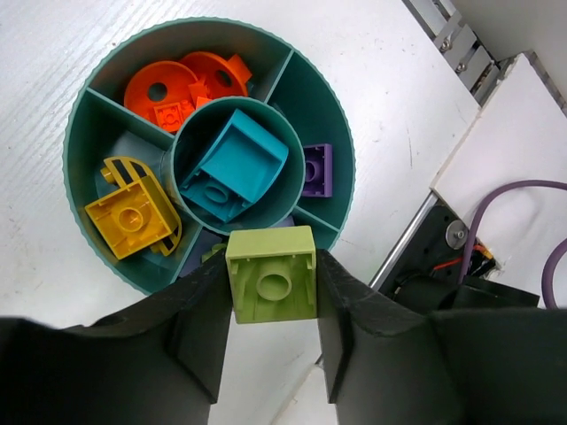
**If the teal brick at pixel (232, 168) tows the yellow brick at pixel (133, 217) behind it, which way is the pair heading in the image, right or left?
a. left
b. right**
b. right

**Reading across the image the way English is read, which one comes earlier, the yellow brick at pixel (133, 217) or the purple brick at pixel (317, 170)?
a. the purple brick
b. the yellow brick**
b. the yellow brick

